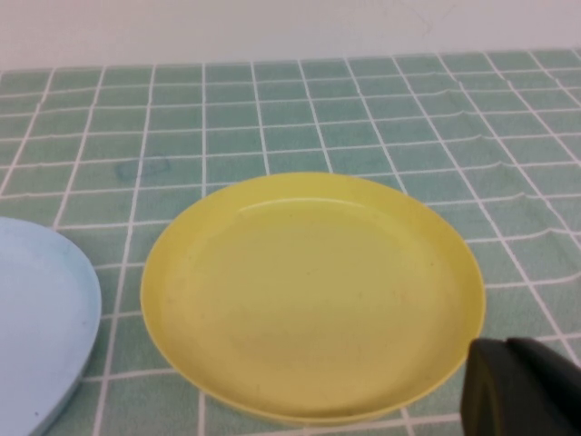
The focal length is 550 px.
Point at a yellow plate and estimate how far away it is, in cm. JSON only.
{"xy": [310, 291], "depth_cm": 32.2}
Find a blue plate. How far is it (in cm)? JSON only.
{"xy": [42, 318], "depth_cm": 30.7}
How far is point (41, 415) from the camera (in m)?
0.247
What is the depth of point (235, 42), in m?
0.515
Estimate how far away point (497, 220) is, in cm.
37.4
